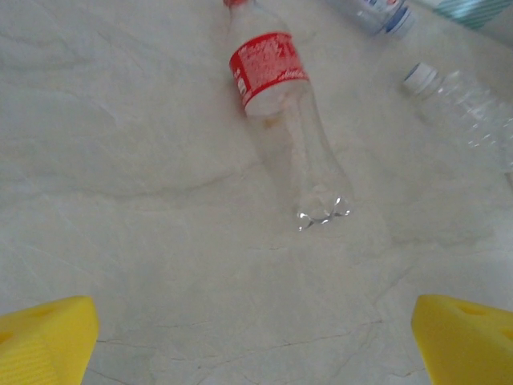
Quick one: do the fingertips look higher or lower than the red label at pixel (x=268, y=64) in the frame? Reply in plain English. In the frame, the fingertips appear lower than the red label at pixel (x=268, y=64).
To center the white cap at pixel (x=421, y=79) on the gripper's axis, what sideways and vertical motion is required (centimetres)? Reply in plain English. To center the white cap at pixel (x=421, y=79) on the tool axis, the gripper moves 19.1 centimetres right and 3.4 centimetres up.
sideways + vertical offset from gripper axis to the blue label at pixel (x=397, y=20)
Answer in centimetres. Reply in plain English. To center the blue label at pixel (x=397, y=20) on the tool axis, the gripper moves 16.7 centimetres right and 9.4 centimetres up.
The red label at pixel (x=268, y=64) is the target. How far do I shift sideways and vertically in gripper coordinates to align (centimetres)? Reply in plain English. The in-plane displacement from the gripper axis to the red label at pixel (x=268, y=64) amounts to 1.4 centimetres right and 5.4 centimetres up.
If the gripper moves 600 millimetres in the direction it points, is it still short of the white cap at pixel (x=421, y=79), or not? no
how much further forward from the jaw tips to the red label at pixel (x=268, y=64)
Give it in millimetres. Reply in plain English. The approach depth from the fingertips to the red label at pixel (x=268, y=64) is about 218 millimetres.
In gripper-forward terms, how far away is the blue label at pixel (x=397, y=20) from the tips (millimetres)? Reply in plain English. For the fingertips to be even with the blue label at pixel (x=397, y=20), the arm must advance 340 millimetres.
